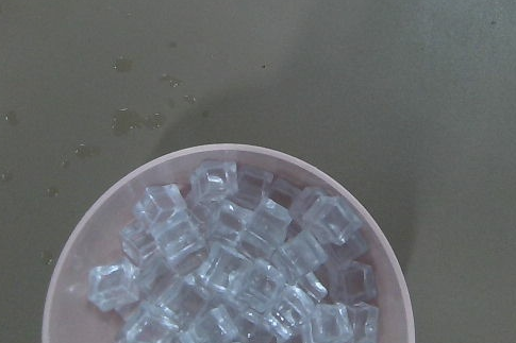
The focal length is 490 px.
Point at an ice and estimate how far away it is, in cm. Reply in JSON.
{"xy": [112, 283], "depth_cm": 29.2}
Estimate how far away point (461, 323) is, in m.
0.338
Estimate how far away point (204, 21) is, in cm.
38.5
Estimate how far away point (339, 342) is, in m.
0.290
